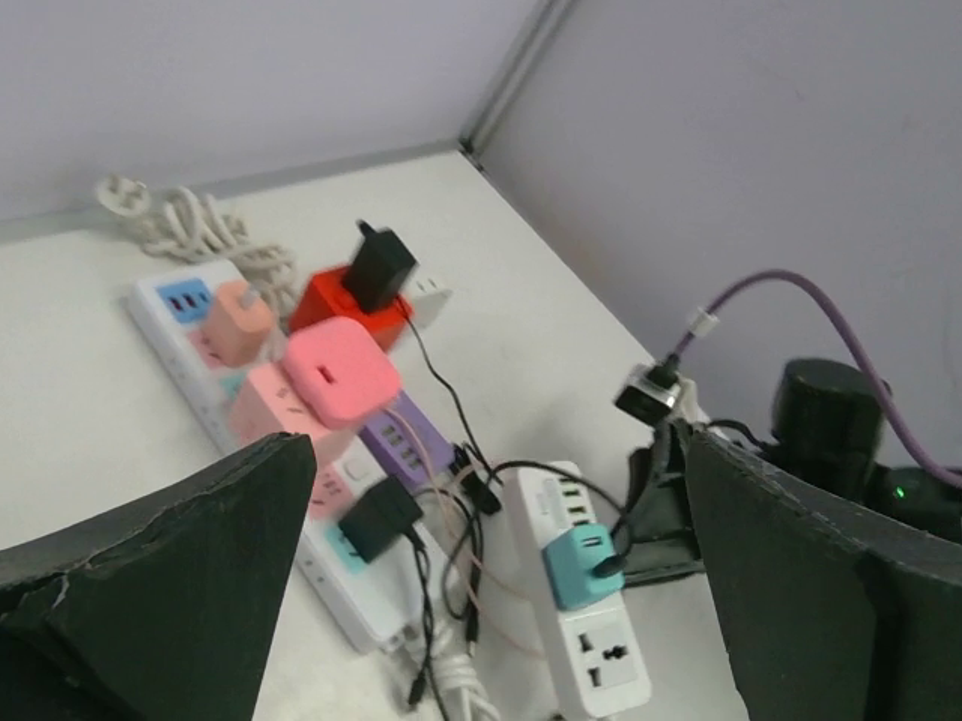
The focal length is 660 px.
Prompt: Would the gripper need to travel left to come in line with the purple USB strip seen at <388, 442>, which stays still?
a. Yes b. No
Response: a

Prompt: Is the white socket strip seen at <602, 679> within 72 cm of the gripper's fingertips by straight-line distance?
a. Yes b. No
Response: a

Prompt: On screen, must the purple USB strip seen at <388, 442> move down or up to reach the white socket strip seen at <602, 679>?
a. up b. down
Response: b

